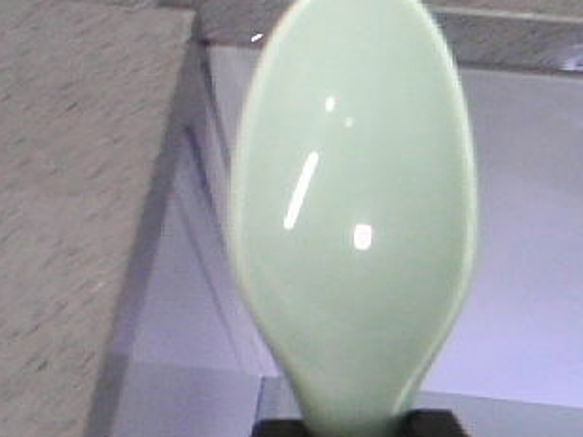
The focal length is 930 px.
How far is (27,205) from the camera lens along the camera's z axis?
1.508ft

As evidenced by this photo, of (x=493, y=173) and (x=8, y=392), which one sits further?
(x=493, y=173)

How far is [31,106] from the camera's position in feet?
1.599

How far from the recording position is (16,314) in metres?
0.432

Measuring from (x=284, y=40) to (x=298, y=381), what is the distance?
5.1cm

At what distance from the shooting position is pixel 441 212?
131mm

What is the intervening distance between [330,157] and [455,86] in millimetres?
23

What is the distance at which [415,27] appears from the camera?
0.139m

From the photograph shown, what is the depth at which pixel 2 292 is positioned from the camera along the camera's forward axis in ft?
1.436

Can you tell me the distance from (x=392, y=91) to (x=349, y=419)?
1.86 inches

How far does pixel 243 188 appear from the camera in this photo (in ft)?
0.437

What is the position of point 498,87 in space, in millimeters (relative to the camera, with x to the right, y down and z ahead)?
(121, -77, 544)

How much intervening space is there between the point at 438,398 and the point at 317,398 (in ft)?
3.747

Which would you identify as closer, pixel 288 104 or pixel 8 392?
pixel 288 104

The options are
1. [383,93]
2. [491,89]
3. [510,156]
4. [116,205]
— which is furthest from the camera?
[510,156]

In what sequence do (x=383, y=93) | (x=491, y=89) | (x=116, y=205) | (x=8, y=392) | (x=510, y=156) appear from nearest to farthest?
(x=383, y=93) < (x=8, y=392) < (x=116, y=205) < (x=491, y=89) < (x=510, y=156)

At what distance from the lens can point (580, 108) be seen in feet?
1.812

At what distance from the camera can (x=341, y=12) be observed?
0.140m

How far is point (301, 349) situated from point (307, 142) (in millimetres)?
29

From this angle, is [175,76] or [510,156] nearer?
[175,76]

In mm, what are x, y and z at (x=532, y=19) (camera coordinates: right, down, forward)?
(125, -103, 480)

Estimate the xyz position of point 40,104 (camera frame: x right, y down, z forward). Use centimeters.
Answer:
(-12.6, -5.7, 48.8)
